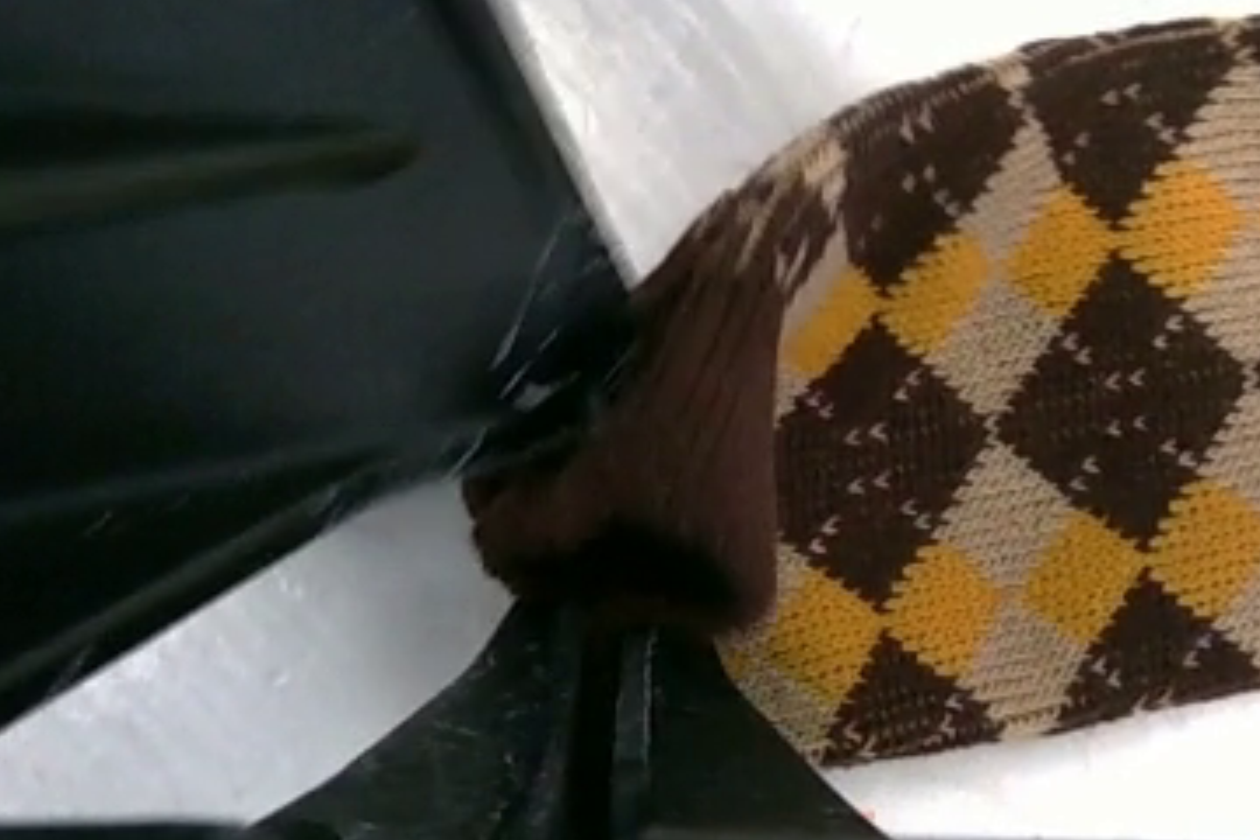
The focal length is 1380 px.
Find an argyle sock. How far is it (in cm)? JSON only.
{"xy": [1163, 365], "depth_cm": 15.4}
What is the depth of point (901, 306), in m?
0.15
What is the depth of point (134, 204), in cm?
6.8
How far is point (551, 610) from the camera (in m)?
0.12
